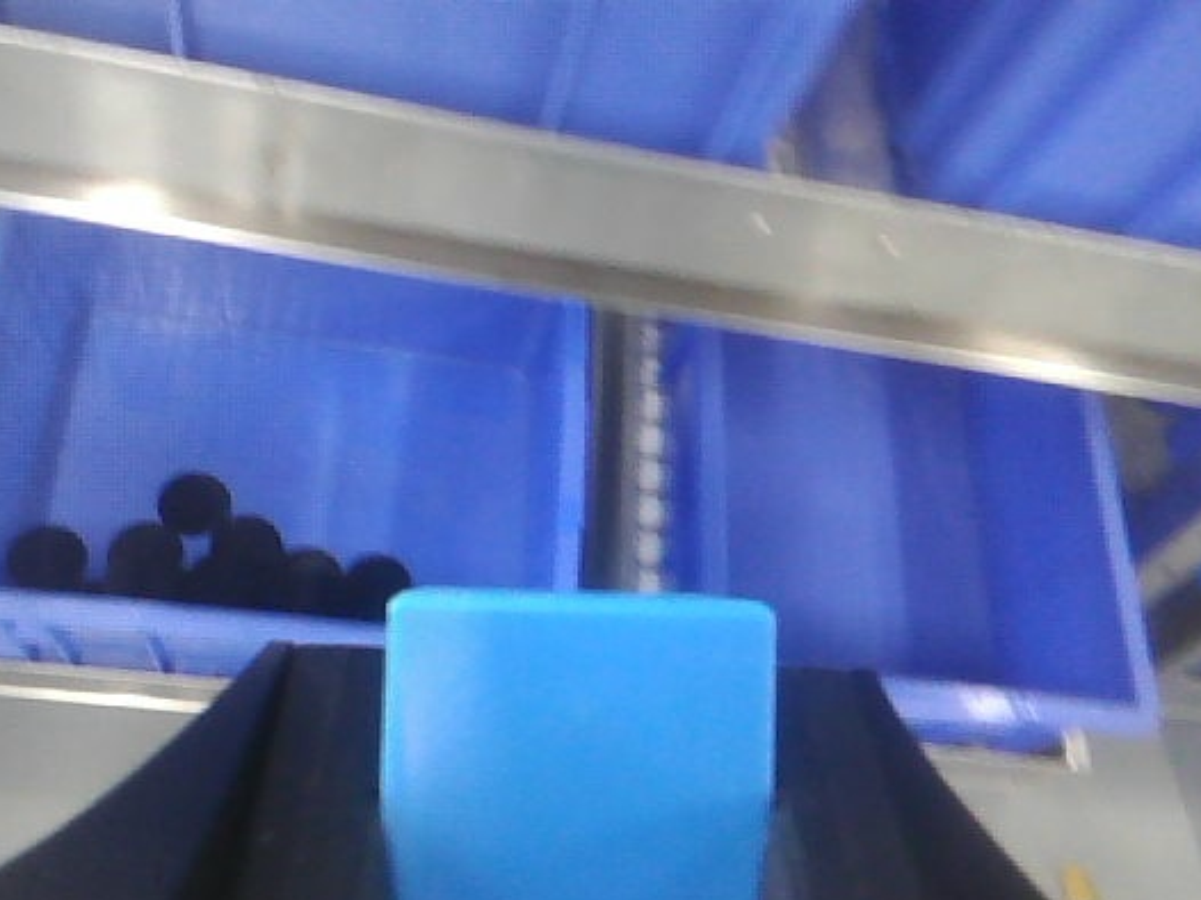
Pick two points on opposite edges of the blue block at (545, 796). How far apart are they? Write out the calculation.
Actual size ≈ 3.4 cm
Endpoints: (381, 795), (770, 799)
Size in the image = sqrt((770 - 381)^2 + (799 - 795)^2) = 389 px
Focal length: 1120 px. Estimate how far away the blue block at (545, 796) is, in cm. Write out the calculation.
Distance from the camera = focal length * actual size / size in the image = 1120 * 3.4 / 389 = 9.8 cm
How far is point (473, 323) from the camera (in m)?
0.949
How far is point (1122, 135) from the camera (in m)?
0.468
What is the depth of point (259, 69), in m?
0.440
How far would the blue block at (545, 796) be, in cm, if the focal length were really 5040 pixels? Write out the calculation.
Distance from the camera = focal length * actual size / size in the image = 5040 * 3.4 / 389 = 44.1 cm
